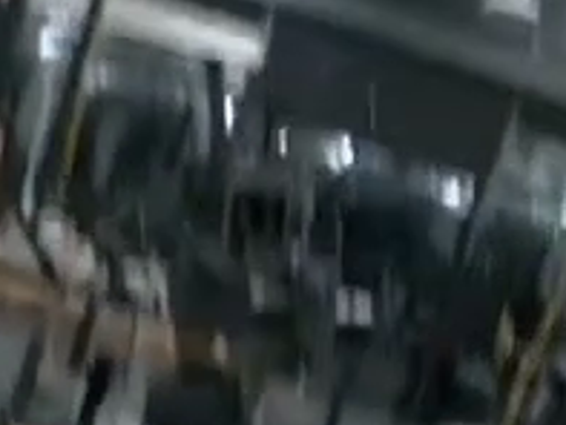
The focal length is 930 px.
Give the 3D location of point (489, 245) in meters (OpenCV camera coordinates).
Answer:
(0.799, 0.134, 3.625)

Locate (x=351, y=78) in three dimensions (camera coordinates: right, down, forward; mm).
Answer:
(254, -484, 3538)

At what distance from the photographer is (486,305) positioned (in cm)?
362.5

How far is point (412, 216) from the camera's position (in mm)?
3574

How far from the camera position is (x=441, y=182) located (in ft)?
11.78

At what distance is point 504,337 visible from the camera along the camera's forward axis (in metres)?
3.64

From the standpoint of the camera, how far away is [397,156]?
3.56 meters

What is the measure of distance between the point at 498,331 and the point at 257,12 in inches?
59.77

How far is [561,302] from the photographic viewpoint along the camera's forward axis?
367.7cm

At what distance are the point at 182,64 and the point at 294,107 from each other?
436mm

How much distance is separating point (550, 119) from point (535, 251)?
508mm

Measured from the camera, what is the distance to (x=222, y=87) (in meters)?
3.46

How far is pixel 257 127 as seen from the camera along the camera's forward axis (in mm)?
3487

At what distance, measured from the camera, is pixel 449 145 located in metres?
3.60

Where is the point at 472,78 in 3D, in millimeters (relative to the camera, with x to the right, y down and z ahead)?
(714, -494, 3611)
